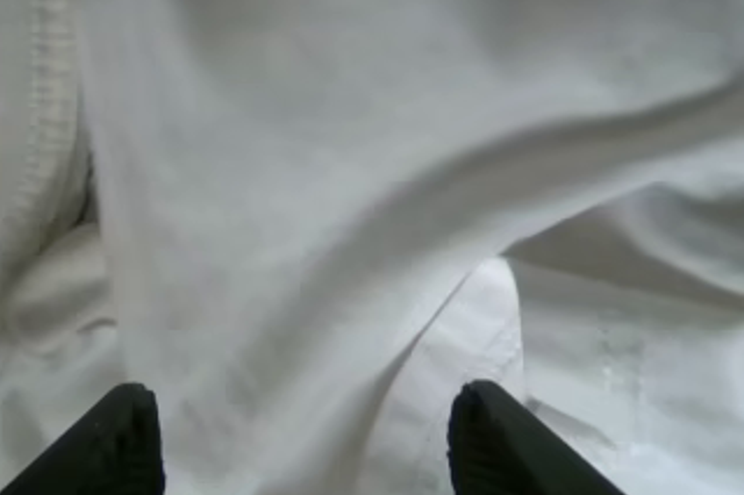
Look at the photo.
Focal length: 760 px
sideways and up-down end effector shift to the creased T-shirt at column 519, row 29 = Right 4 cm, up 4 cm
